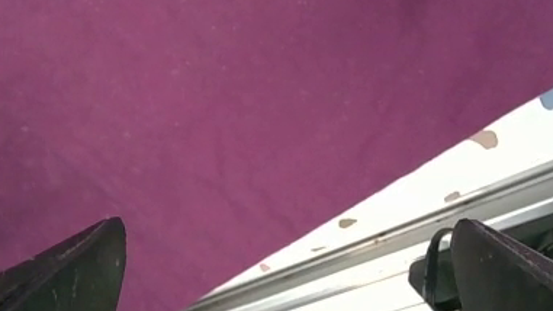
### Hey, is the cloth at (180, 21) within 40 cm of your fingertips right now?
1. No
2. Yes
2

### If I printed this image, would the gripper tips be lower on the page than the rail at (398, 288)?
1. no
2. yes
1

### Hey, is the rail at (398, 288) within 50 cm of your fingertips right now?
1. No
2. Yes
2

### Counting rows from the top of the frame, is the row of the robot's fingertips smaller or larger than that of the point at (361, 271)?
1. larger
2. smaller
2

